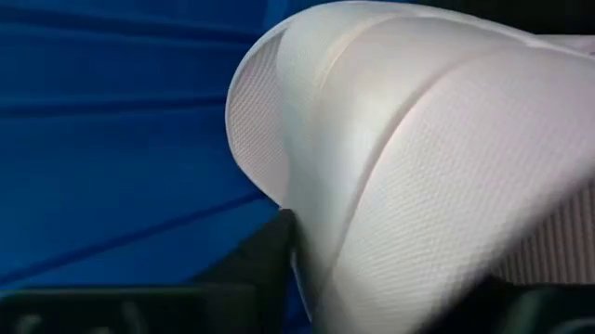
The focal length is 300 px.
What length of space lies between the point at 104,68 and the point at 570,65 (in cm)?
13.3

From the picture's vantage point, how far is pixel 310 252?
8.7 cm

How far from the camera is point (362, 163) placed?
6.9 cm

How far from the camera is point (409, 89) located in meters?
0.065

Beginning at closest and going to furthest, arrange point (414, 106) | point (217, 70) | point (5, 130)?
point (414, 106) < point (5, 130) < point (217, 70)

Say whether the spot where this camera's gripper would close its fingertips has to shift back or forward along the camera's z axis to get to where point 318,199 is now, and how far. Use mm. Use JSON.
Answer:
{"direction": "back", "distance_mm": 24}

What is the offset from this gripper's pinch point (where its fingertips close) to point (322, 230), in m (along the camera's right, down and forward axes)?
(-0.004, -0.002, -0.027)

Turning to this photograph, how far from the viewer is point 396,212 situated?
65mm

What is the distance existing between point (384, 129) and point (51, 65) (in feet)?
0.346

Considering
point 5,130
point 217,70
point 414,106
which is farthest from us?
point 217,70

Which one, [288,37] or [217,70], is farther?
[217,70]

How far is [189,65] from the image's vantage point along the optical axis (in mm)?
122

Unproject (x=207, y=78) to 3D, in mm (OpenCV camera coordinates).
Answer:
(-40, -39, 129)

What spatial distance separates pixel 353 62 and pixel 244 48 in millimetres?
72

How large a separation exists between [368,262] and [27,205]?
10.9cm

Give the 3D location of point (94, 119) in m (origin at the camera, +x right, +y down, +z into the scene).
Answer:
(-0.075, -0.018, 0.108)

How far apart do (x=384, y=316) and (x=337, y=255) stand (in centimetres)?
1.7

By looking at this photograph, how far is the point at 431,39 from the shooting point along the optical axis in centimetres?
7.2

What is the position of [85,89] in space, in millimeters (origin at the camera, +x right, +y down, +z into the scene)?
(-75, -28, 103)

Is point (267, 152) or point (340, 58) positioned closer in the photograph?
point (340, 58)

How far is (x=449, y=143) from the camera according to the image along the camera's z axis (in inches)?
2.37

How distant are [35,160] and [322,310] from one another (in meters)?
0.105

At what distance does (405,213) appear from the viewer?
0.063 m

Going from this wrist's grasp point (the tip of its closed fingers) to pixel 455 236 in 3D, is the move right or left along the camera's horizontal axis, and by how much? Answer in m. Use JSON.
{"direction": "right", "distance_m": 0.019}

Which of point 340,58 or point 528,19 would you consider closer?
point 340,58

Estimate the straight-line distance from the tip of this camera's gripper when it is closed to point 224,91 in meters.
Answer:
0.074

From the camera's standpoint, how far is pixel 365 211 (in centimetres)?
7.0
